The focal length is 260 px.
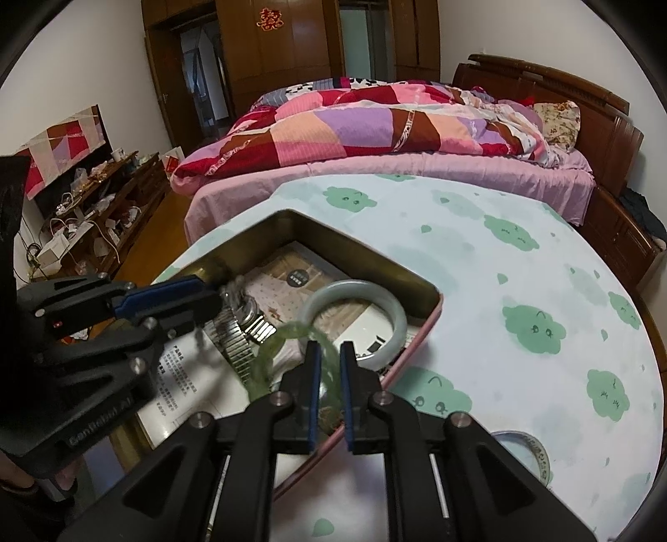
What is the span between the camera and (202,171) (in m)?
0.715

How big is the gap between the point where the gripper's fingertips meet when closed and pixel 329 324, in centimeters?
5.2

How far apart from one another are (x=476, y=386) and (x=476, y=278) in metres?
0.097

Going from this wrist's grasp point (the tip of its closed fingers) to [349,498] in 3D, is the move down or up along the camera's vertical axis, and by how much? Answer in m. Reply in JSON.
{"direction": "down", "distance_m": 0.080}

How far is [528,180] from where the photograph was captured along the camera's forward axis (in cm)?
71.8

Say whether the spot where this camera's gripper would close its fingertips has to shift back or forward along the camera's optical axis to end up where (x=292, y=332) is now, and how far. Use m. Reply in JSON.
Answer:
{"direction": "forward", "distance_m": 0.021}

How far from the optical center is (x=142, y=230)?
1.518 m

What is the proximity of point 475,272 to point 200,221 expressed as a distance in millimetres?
794

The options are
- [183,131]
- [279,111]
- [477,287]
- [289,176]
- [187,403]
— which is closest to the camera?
[187,403]

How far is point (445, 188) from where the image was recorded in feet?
0.929

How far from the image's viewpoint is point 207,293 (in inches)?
5.54

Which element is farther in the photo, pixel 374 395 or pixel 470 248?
pixel 470 248

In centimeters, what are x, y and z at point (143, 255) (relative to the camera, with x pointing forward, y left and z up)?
(131.3, 115.3, 18.6)

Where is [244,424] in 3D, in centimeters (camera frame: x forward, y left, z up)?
(6.5, 2.4, -4.2)

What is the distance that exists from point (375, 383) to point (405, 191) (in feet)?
0.850

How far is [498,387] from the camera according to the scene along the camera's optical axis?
0.435 ft

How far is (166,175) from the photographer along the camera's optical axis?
187.3 cm

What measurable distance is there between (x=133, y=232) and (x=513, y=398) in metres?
2.014

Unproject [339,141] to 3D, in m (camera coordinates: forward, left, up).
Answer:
(0.706, -0.043, 0.443)

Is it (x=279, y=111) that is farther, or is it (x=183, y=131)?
(x=183, y=131)

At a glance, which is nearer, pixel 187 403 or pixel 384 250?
pixel 187 403

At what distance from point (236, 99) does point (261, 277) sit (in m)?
3.249

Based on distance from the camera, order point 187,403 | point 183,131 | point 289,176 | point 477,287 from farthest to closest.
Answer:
point 183,131, point 289,176, point 477,287, point 187,403

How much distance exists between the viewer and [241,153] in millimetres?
706

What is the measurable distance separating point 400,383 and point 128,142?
2851 mm

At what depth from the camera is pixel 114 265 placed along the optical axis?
1218 millimetres

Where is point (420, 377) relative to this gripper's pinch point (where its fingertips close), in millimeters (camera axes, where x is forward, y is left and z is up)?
(20, -60, -23)
